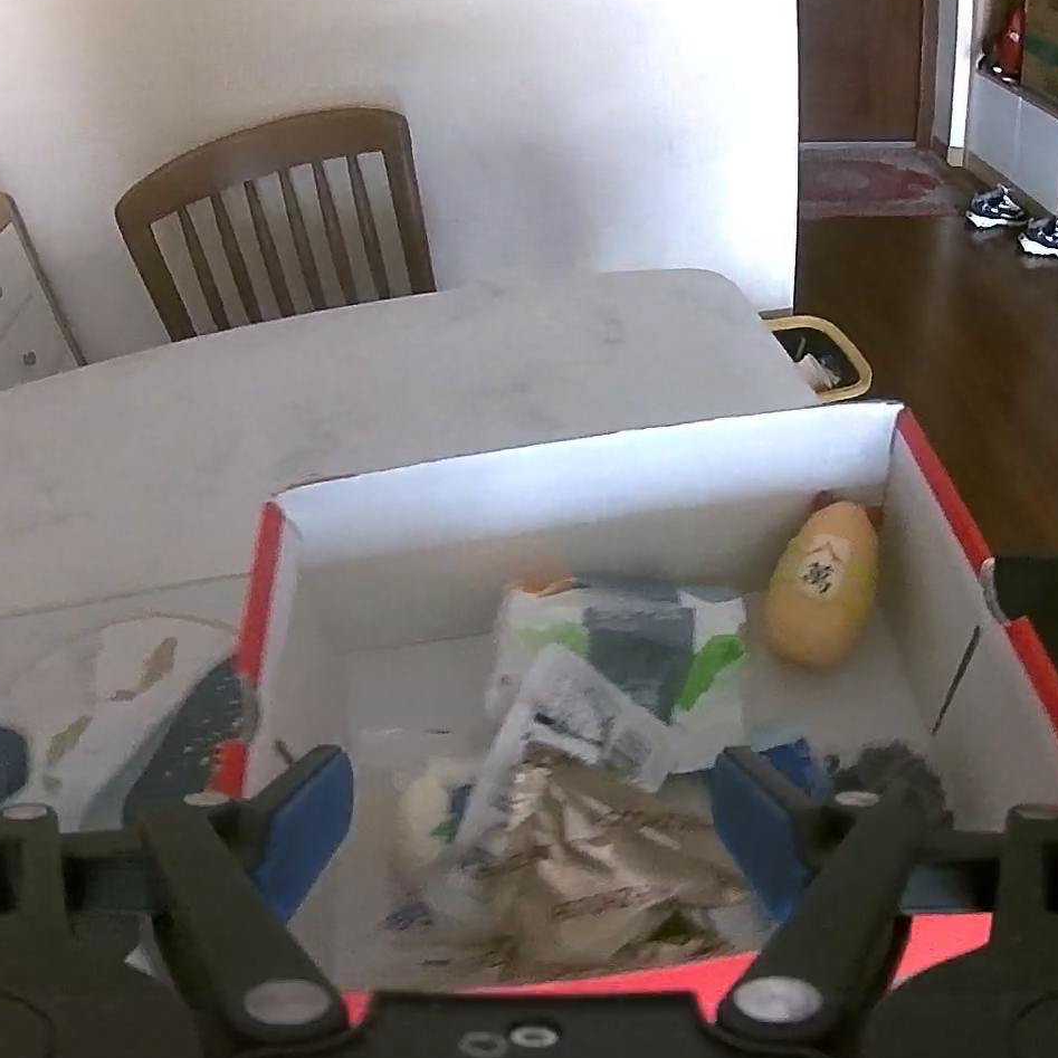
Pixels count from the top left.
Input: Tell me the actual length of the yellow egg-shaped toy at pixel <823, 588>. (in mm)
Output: 78 mm
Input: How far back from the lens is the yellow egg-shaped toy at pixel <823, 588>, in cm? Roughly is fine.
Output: 34 cm
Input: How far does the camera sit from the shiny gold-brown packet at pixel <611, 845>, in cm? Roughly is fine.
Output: 27 cm
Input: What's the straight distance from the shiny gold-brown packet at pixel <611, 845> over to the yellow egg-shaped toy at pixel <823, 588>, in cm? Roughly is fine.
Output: 15 cm
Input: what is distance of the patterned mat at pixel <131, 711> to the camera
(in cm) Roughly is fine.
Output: 42 cm
